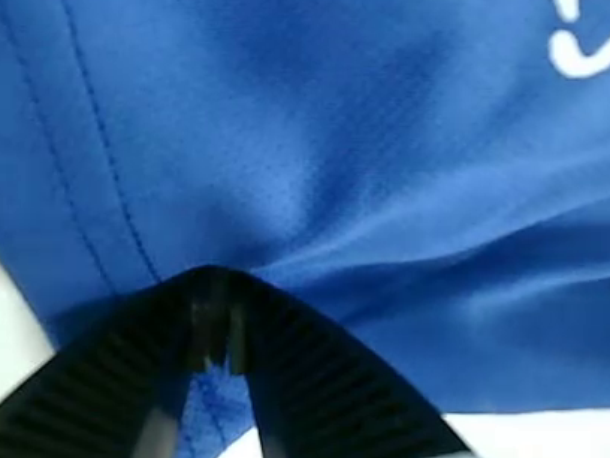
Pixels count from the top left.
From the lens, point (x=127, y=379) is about 9.6 cm away.
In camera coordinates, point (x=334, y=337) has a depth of 10.8 cm.
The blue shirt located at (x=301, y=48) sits 10.6 cm from the camera.
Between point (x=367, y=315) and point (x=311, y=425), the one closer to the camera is point (x=311, y=425).
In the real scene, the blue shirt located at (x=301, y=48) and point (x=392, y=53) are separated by 1.5 cm, point to point.
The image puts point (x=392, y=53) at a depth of 10.9 cm.
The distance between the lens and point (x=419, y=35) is 10.8 cm.
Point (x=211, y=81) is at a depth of 10.5 cm.
